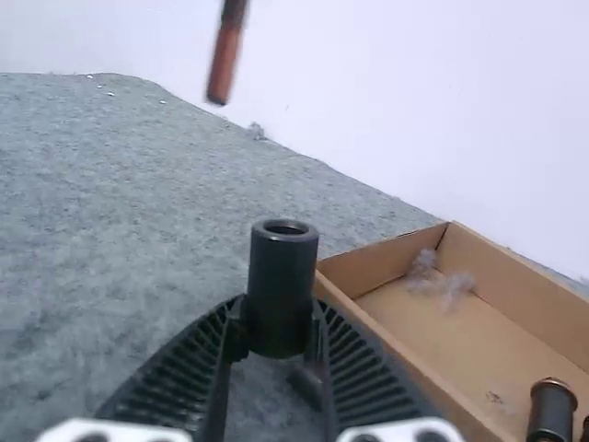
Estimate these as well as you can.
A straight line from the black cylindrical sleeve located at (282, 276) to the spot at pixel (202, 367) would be 0.031 m long.
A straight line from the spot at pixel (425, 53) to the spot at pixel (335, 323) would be 0.368 m long.
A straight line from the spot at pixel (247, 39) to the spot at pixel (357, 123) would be 0.178 m long.
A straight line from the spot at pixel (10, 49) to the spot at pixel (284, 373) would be 0.912 m long.
